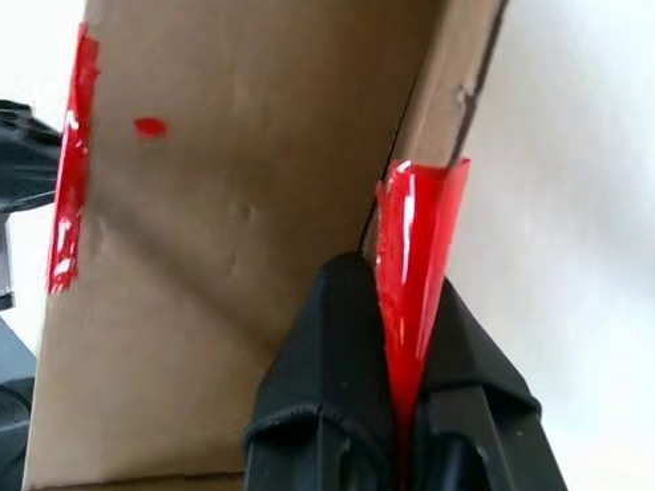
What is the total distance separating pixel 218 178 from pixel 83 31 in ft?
0.111

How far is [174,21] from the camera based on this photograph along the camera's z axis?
89 mm

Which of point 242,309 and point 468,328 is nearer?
point 468,328

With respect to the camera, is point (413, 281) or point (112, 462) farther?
point (112, 462)

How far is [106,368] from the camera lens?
0.115m

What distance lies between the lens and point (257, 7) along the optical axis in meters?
0.094

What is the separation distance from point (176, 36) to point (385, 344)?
6.5cm

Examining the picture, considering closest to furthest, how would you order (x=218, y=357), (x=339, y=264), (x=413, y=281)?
(x=413, y=281) < (x=339, y=264) < (x=218, y=357)

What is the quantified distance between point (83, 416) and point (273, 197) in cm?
6.6

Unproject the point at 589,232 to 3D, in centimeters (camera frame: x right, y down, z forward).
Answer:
(7.4, -0.4, 14.4)

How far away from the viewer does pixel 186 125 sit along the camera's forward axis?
3.79 inches

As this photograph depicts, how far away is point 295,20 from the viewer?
9.7 centimetres

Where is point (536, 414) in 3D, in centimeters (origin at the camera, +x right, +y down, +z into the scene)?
(2.5, 2.0, 6.2)

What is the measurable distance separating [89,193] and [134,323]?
3.1cm

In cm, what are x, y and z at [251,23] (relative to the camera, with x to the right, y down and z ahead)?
(-1.4, -4.1, 9.4)

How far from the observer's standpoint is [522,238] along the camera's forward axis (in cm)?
15.7

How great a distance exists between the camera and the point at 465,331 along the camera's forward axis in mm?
65

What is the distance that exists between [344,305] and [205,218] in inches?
1.81

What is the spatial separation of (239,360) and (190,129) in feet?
0.175

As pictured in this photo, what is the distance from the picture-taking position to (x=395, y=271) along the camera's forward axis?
0.061 meters

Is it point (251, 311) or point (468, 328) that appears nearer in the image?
point (468, 328)

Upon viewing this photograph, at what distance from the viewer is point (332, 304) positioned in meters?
0.069

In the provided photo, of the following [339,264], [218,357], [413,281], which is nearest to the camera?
[413,281]
